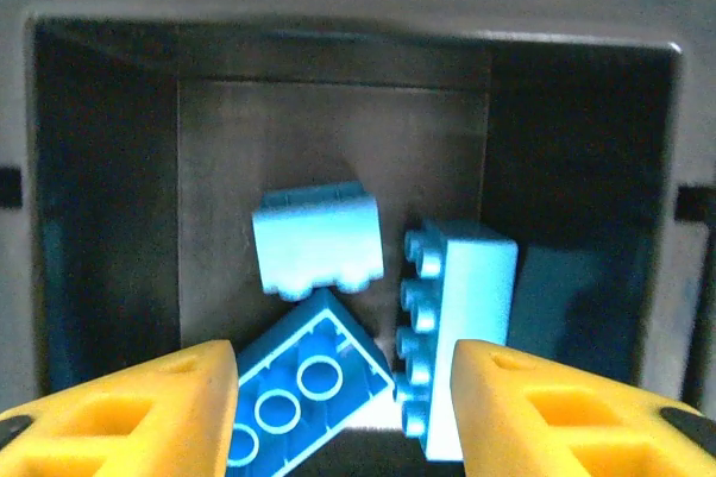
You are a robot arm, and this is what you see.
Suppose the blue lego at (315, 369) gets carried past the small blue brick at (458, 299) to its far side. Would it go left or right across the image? right
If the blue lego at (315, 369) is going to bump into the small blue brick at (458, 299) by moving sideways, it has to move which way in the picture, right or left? right
